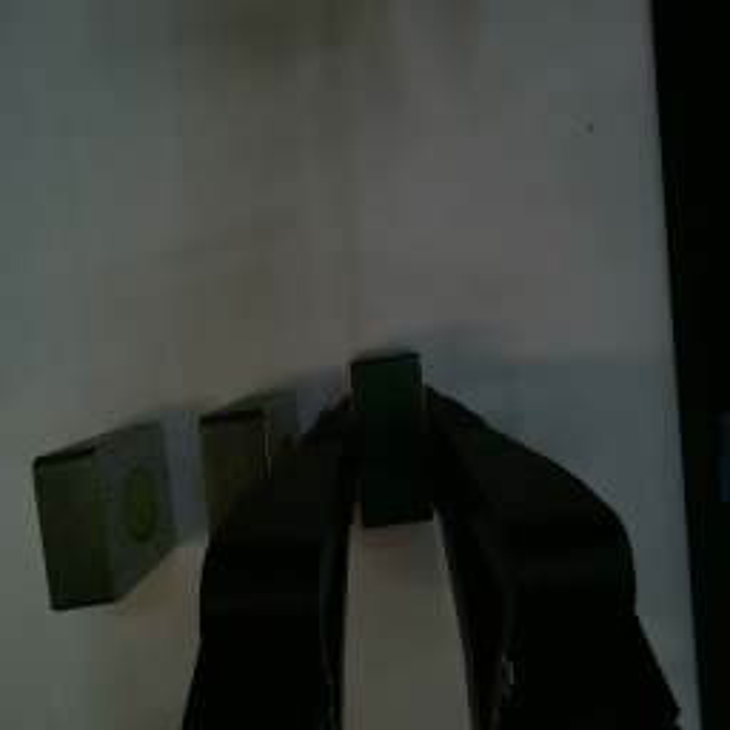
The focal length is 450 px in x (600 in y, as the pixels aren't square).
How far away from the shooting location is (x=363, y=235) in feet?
0.51

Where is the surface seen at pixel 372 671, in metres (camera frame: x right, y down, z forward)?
(0.002, 0.084, 0.163)

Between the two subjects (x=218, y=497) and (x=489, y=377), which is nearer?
(x=218, y=497)

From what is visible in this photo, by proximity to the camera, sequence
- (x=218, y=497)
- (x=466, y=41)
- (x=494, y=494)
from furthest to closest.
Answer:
(x=466, y=41)
(x=218, y=497)
(x=494, y=494)

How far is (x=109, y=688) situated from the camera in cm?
17.0

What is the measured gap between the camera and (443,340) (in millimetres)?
156

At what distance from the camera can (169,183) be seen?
0.16 metres

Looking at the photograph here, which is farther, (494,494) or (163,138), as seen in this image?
(163,138)

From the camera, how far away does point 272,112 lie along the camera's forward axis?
0.514 ft

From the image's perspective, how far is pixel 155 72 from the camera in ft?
0.52

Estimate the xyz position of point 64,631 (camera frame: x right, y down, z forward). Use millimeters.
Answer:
(-117, 77, 171)

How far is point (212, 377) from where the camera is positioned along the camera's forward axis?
0.16 meters

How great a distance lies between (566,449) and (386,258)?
0.08 meters

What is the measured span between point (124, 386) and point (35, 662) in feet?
0.29

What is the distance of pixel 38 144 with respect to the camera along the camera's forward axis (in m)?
0.16

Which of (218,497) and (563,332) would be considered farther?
(563,332)

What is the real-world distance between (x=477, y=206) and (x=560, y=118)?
3.5 centimetres

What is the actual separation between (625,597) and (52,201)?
19.7cm

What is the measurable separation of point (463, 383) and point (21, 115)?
17.7 centimetres

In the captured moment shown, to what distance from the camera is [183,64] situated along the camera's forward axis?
15.8 cm

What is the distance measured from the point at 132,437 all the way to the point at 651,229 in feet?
0.60

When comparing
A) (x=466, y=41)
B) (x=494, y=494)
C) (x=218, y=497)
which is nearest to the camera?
(x=494, y=494)

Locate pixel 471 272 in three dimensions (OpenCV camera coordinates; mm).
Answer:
(36, -24, 155)
